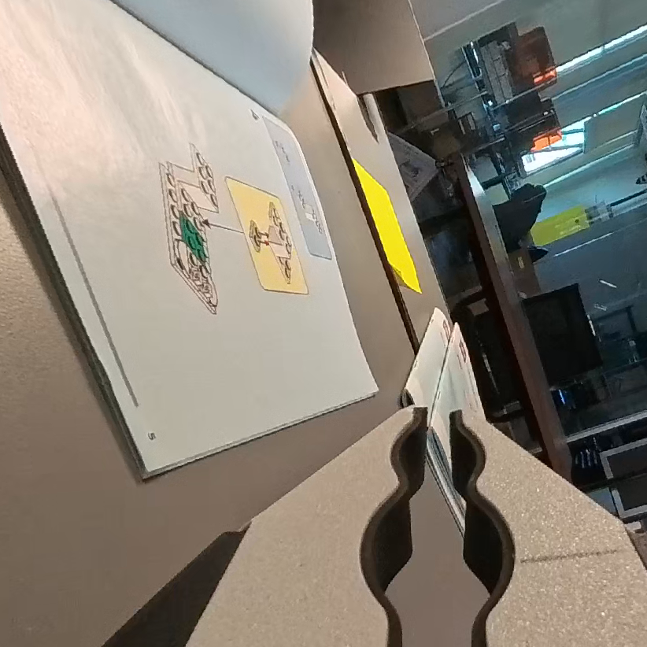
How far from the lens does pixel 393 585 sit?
0.748 ft

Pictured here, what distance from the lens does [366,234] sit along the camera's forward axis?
397 millimetres

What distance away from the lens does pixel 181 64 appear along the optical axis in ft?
0.777

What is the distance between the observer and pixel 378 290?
0.375 m

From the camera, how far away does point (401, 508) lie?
0.329 feet

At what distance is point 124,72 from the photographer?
0.201 meters

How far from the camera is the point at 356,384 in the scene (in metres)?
0.275

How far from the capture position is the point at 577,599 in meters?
0.073

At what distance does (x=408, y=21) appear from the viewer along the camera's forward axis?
54.8 cm
